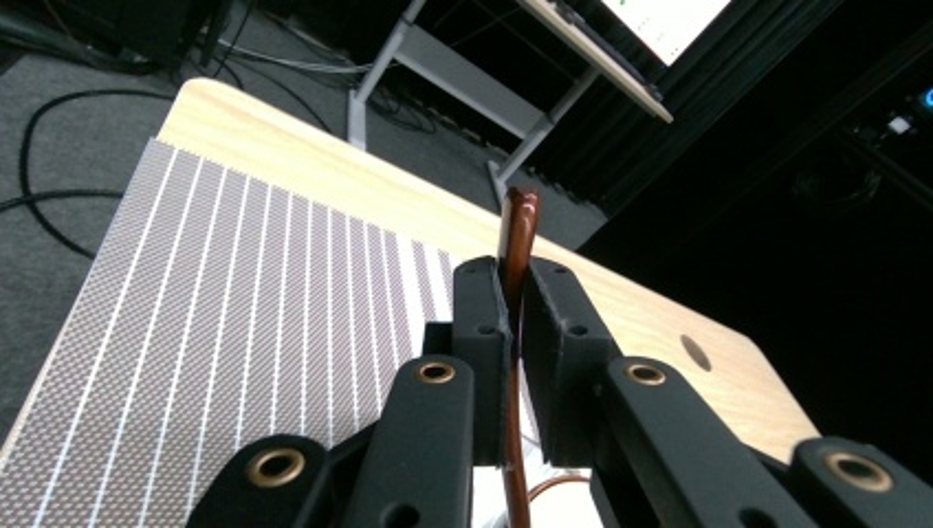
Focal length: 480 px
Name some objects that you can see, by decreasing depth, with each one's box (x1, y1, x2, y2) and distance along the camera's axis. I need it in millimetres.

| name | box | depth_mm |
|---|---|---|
| black cable | [370, 88, 438, 134] | 2096 |
| white metal desk | [348, 0, 673, 205] | 1810 |
| black cable | [18, 90, 174, 257] | 938 |
| gray striped placemat | [0, 141, 455, 526] | 216 |

